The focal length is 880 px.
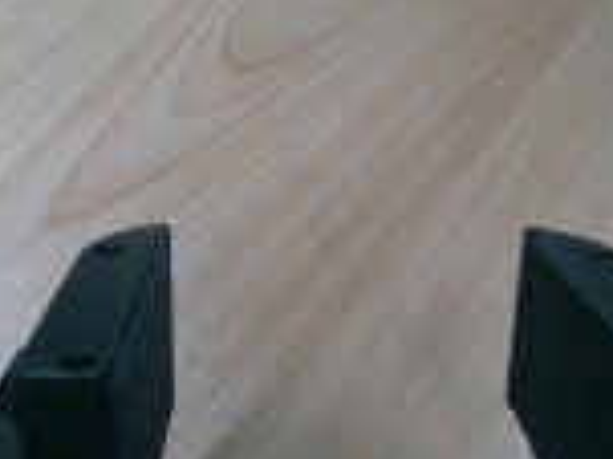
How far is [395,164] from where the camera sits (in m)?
0.15

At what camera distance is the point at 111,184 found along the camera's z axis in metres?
0.14

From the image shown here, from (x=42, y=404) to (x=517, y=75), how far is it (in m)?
0.13

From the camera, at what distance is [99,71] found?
0.521 ft

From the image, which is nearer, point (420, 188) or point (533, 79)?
point (420, 188)

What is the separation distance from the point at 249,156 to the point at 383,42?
1.59 inches

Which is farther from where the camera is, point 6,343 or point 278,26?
point 278,26

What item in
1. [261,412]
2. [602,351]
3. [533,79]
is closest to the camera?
[602,351]

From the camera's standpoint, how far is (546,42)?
0.18 meters

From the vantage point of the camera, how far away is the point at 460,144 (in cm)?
16.0

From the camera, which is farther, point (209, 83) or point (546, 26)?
point (546, 26)

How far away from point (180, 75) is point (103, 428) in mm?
102

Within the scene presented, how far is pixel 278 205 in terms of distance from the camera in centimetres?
14.6

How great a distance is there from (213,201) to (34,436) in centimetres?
7.9

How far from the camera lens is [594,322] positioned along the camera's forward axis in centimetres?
8.2

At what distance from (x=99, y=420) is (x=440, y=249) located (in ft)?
0.28

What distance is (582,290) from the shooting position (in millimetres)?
85

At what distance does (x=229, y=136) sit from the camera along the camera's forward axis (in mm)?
154

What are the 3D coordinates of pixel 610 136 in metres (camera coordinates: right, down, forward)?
(0.056, -0.017, 0.166)

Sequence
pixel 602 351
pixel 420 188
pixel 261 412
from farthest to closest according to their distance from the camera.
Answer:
pixel 420 188, pixel 261 412, pixel 602 351

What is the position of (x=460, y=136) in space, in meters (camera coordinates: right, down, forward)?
(0.027, -0.017, 0.161)

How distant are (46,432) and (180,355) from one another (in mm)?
59

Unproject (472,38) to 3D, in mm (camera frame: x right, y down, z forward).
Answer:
(33, -38, 177)
